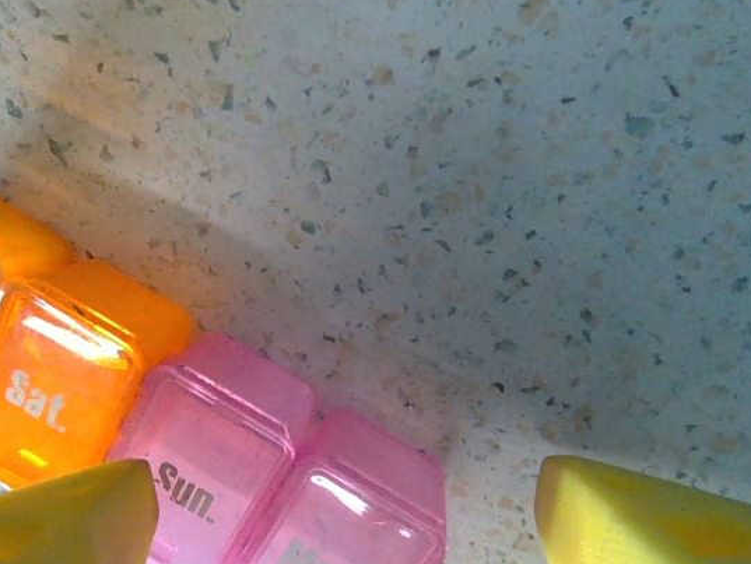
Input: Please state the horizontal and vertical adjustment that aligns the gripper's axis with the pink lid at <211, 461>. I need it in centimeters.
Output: left 2.2 and up 0.4
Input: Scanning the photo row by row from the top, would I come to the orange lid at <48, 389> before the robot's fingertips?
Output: yes
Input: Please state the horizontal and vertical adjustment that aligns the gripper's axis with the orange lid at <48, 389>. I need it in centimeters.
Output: left 5.2 and up 1.3
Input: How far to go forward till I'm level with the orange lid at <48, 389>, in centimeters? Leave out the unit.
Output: 0.8
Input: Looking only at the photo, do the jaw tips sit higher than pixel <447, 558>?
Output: yes
